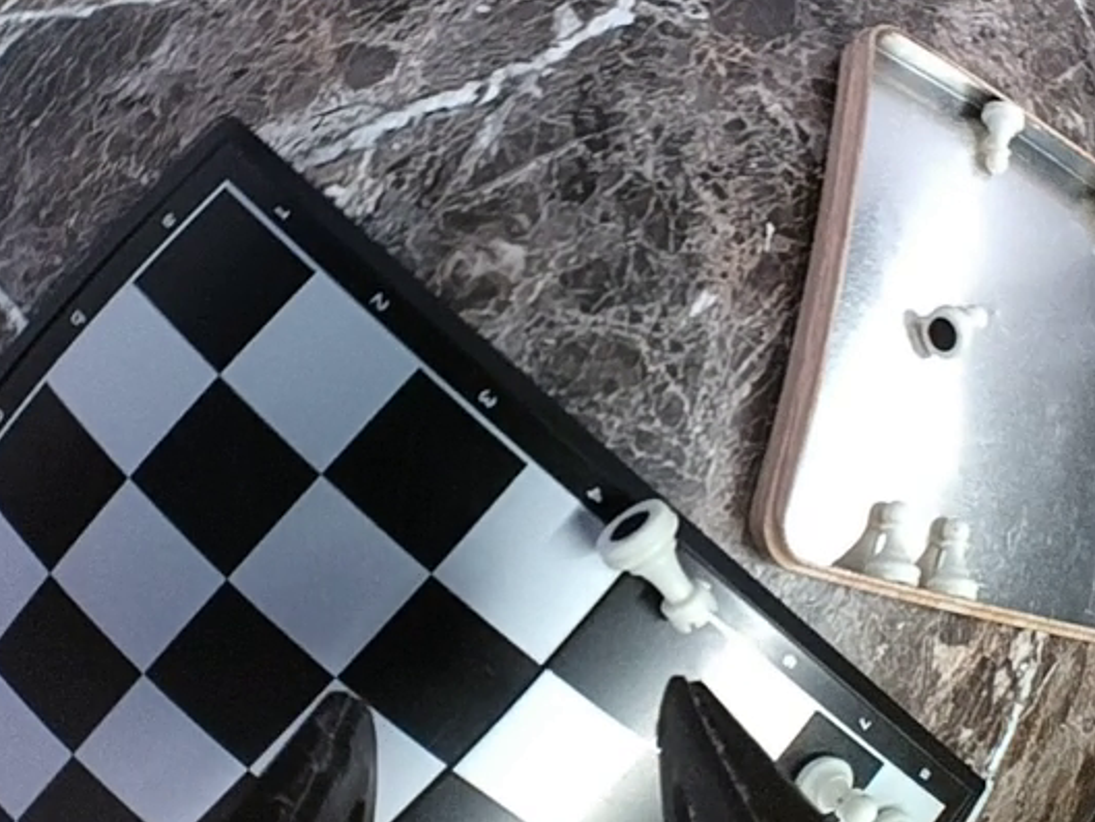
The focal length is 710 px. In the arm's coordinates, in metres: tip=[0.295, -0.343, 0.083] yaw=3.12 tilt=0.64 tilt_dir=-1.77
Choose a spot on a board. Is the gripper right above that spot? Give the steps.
Board: pixel (251, 485)
Spot straight below the gripper: (484, 647)
Error right in the image: about -0.050 m
Error up in the image: about 0.035 m
Image right, in the arm's axes = (cos(yaw), sin(yaw)) = (cos(3.12), sin(3.12)) = (-1.000, 0.022)
Image up, in the arm's axes = (-sin(yaw), cos(yaw)) = (-0.022, -1.000)
Move = error right * image right + error up * image up = -0.050 * (-1.000, 0.022) + 0.035 * (-0.022, -1.000) = (0.049, -0.036) m
Target = tip + move = (0.295, -0.343) + (0.049, -0.036) = (0.344, -0.379) m
Length of the move = sqrt(0.049^2 + (-0.036)^2) = 0.061 m
Lined up (within 0.02 m)? 0.061 >= 0.02, so no
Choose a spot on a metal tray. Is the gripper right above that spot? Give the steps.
Metal tray: pixel (1031, 435)
Spot straight below the gripper: (484, 647)
Error right in the image: about 0.178 m
Error up in the image: about 0.042 m
Image right, in the arm's axes = (cos(yaw), sin(yaw)) = (cos(3.12), sin(3.12)) = (-1.000, 0.022)
Image up, in the arm's axes = (-sin(yaw), cos(yaw)) = (-0.022, -1.000)
Move = error right * image right + error up * image up = 0.178 * (-1.000, 0.022) + 0.042 * (-0.022, -1.000) = (-0.179, -0.038) m
Target = tip + move = (0.295, -0.343) + (-0.179, -0.038) = (0.116, -0.381) m
Length of the move = sqrt((-0.179)^2 + (-0.038)^2) = 0.183 m
Lined up (within 0.02 m)? 0.183 >= 0.02, so no
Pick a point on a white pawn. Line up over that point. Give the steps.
White pawn: pixel (944, 564)
Spot straight below the gripper: (484, 647)
Error right in the image: about 0.129 m
Error up in the image: about 0.008 m
Image right, in the arm's axes = (cos(yaw), sin(yaw)) = (cos(3.12), sin(3.12)) = (-1.000, 0.022)
Image up, in the arm's axes = (-sin(yaw), cos(yaw)) = (-0.022, -1.000)
Move = error right * image right + error up * image up = 0.129 * (-1.000, 0.022) + 0.008 * (-0.022, -1.000) = (-0.129, -0.005) m
Target = tip + move = (0.295, -0.343) + (-0.129, -0.005) = (0.166, -0.348) m
Length of the move = sqrt((-0.129)^2 + (-0.005)^2) = 0.129 m
Lined up before moving (within 0.02 m)? 0.129 >= 0.02, so no
